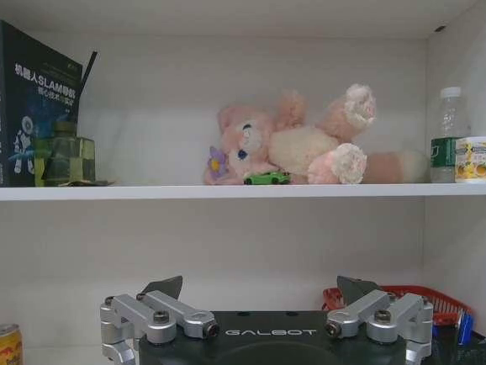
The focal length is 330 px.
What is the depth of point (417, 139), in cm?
74.3
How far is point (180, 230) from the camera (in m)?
0.722
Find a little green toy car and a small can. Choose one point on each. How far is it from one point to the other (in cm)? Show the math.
Little green toy car: pixel (268, 177), depth ~ 55.6 cm
Small can: pixel (7, 353), depth ~ 57.9 cm
Offset in the image plane ~ 55.2 cm
Depth offset = 57.9 - 55.6 = 2.3 cm
Straight-line distance = sqrt(offset in the image plane**2 + depth offset**2) = sqrt(55.2**2 + 2.3**2) = 55.2 cm
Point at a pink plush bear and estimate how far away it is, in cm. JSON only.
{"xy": [296, 142], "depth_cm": 60.7}
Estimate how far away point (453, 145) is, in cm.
59.2
